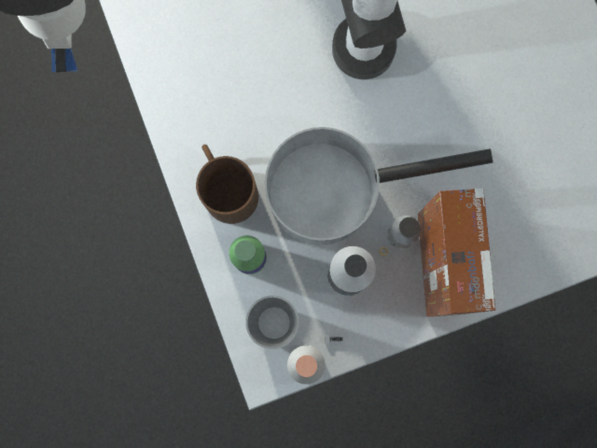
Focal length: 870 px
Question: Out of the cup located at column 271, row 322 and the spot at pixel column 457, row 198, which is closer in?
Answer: spot at pixel column 457, row 198

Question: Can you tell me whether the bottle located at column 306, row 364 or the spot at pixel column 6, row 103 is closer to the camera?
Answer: bottle located at column 306, row 364

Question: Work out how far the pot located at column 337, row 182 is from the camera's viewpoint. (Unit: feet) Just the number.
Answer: 4.5

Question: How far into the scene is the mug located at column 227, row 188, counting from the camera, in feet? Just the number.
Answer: 4.5

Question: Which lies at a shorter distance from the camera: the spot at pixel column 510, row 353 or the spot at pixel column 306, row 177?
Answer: spot at pixel column 306, row 177

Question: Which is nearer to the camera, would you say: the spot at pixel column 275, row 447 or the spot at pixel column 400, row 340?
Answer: spot at pixel column 400, row 340

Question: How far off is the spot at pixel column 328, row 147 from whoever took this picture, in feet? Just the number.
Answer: 4.5

